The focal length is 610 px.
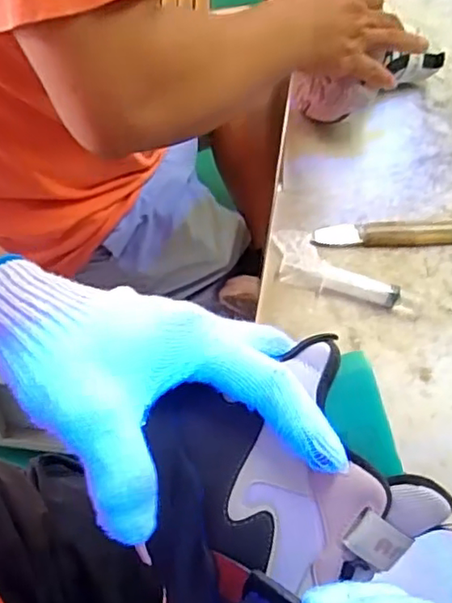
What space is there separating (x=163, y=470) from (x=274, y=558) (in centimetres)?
6.9

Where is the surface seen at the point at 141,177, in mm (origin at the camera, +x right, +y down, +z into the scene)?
(-105, -144, 781)

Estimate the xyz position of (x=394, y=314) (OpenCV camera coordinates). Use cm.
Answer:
(15.9, 1.8, 58.1)

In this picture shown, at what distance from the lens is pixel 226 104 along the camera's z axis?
52.8 centimetres

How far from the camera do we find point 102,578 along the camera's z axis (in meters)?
0.508

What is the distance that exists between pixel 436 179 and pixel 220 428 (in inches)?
20.96

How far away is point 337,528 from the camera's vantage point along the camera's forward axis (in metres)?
0.287

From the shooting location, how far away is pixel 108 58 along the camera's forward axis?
1.491ft

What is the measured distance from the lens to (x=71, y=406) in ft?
0.819

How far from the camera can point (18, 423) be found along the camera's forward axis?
1.106 m

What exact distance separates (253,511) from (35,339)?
13.0cm

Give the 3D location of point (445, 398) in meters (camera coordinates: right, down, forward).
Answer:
(0.190, 0.088, 0.520)

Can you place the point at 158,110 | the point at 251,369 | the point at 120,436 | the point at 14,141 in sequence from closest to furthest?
the point at 120,436 < the point at 251,369 < the point at 158,110 < the point at 14,141

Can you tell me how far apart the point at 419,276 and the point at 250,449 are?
0.382 meters

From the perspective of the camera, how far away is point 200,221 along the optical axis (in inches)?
32.13

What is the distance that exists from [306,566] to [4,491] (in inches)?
13.62

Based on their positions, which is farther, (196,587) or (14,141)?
(14,141)

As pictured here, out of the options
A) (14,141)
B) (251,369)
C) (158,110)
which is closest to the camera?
(251,369)

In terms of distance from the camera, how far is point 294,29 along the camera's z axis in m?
0.584

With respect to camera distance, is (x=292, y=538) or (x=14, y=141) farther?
(x=14, y=141)

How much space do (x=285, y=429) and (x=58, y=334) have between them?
0.365 ft

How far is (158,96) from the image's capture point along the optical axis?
484 millimetres
